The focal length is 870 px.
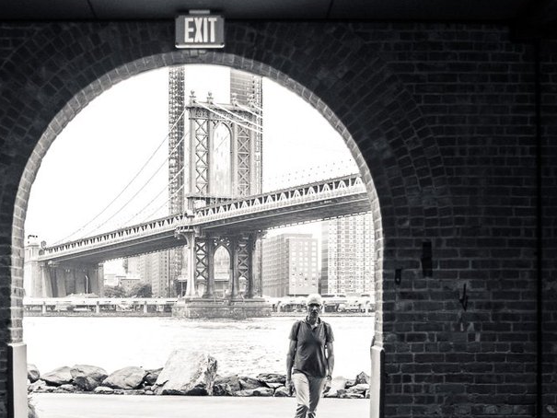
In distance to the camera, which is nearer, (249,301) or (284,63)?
(284,63)

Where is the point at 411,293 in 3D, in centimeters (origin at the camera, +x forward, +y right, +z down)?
(585, 88, 56)

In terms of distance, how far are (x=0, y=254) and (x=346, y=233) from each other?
29.4 metres

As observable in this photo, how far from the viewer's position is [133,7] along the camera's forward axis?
18.6ft

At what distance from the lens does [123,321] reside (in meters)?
62.9

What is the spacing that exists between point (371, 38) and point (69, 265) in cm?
3931

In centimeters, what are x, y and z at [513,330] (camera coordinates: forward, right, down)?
(589, 155, 81)

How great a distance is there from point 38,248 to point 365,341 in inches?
738

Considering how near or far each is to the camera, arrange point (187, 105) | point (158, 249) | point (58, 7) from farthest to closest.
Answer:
point (187, 105) > point (158, 249) > point (58, 7)

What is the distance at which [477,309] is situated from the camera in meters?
5.88

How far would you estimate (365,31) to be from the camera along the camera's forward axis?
6.05 metres

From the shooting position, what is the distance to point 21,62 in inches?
230

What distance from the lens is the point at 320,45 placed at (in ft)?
19.8

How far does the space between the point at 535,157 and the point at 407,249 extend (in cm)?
106

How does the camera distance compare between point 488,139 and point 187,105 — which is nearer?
point 488,139

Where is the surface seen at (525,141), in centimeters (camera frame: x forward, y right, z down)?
(605, 164, -44)

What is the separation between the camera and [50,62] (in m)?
5.87

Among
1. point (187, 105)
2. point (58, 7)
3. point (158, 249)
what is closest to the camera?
point (58, 7)

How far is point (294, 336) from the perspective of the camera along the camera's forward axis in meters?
8.59

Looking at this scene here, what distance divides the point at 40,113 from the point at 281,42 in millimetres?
1698

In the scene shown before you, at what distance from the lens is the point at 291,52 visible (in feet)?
19.7

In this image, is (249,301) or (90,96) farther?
(249,301)

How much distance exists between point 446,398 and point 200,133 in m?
55.4
